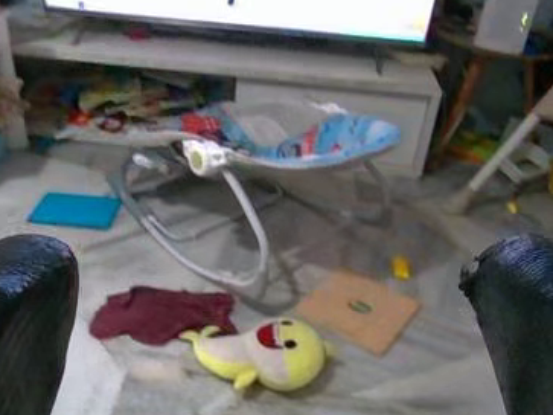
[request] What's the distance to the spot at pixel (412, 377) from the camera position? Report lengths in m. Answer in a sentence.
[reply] The spot at pixel (412, 377) sits 1.15 meters from the camera.
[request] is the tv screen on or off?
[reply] on
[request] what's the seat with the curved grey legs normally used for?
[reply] seating and rocking a baby
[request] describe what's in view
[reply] A living room floor with a baby rocker in front of a TV stand, a yellow plush toy, a dark red cloth, a flat brown square and a blue flat item lying around, and the gripper's dark fingers at both sides.
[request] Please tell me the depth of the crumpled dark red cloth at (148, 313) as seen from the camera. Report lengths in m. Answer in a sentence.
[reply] The image puts the crumpled dark red cloth at (148, 313) at a depth of 1.21 meters.
